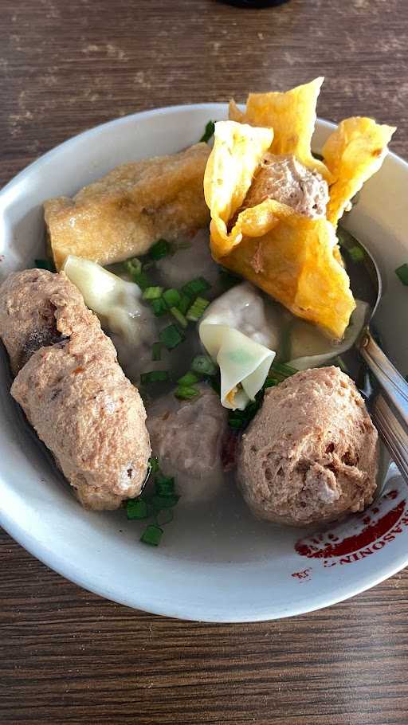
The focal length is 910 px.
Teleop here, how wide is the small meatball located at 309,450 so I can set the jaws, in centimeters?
The small meatball located at 309,450: about 5.6 centimeters.
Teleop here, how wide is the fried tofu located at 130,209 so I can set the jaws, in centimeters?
The fried tofu located at 130,209: about 3.6 centimeters.
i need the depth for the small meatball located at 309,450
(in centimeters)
Roughly 31.0 centimeters from the viewpoint.
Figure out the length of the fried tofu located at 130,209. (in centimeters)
Maybe 6.9 centimeters.
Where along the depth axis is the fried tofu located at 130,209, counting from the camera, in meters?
It's about 0.377 meters away.
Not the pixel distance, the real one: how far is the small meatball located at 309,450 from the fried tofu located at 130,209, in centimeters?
About 13.2 centimeters apart.
